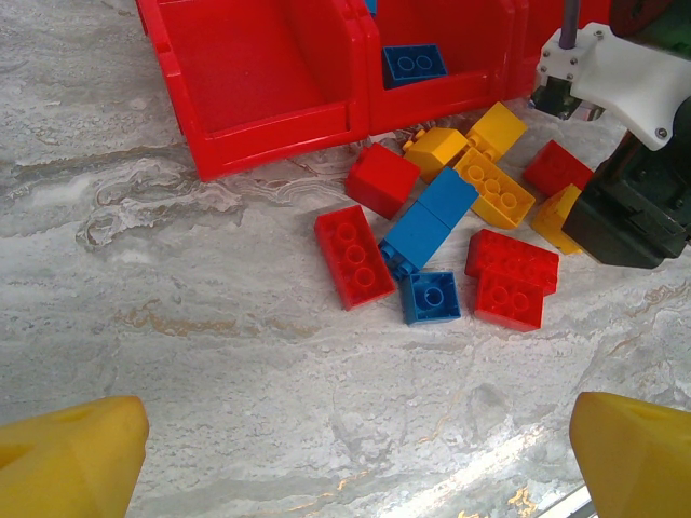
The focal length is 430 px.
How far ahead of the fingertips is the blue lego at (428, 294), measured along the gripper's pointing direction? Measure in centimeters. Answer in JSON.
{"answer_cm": 18.1}
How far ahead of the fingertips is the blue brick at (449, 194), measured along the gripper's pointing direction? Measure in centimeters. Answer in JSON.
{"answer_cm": 21.8}
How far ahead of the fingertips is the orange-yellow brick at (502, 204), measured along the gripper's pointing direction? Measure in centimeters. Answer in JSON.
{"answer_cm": 23.4}
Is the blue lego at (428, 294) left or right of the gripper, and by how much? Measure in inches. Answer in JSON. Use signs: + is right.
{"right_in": 1.9}
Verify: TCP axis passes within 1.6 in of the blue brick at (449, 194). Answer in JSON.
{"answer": false}
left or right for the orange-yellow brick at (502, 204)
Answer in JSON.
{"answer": "right"}
